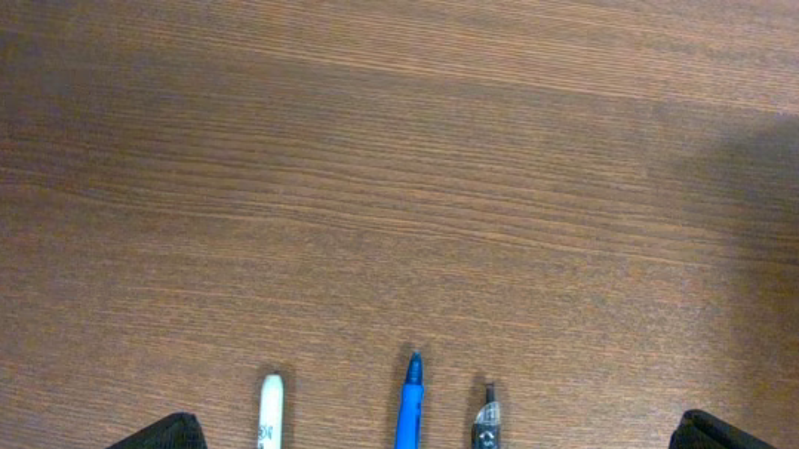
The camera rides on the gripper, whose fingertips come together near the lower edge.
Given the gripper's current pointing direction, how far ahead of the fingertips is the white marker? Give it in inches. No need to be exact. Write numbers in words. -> Five inches
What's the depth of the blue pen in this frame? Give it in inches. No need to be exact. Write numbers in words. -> Ten inches
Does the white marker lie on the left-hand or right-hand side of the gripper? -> Left
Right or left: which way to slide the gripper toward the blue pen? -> Left
